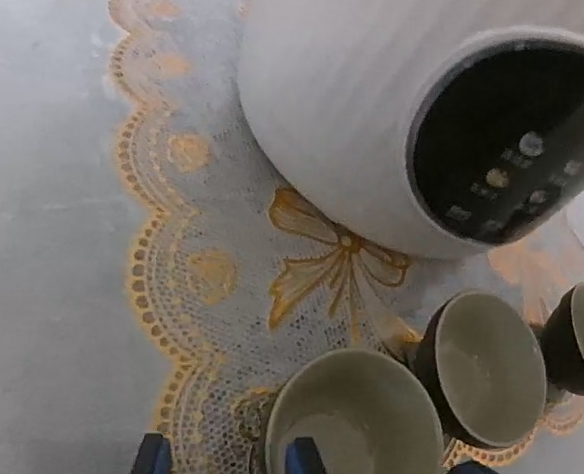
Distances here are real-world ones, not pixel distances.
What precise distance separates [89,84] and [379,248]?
0.506 ft

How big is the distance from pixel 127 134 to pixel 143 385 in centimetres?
10.8

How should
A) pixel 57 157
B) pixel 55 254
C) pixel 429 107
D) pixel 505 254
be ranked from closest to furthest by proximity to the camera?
pixel 429 107 → pixel 55 254 → pixel 57 157 → pixel 505 254

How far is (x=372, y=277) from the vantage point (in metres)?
0.197

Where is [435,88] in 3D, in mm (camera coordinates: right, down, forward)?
(41, -43, 124)

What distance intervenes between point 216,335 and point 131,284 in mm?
35

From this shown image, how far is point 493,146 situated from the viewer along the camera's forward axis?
0.130m

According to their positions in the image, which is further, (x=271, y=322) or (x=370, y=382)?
(x=271, y=322)

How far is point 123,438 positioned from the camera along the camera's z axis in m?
0.128

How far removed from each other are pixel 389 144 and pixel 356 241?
6.6 centimetres

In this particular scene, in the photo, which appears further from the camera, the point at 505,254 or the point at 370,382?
the point at 505,254

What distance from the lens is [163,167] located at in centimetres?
18.6

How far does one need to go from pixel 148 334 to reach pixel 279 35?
4.56 inches

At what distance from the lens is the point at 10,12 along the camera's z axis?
21.1cm

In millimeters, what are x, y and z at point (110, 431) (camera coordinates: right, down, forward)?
(-56, 60, 127)

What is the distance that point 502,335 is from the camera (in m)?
0.177

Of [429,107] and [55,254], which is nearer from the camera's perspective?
[429,107]

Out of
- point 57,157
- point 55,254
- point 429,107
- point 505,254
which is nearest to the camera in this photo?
point 429,107

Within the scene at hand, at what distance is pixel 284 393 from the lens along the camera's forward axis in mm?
124

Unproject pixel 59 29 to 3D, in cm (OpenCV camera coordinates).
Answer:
(-11.9, -11.9, 21.3)

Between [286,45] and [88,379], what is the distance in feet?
0.434

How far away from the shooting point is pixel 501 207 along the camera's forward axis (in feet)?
0.496

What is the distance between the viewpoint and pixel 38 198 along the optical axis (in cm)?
15.9
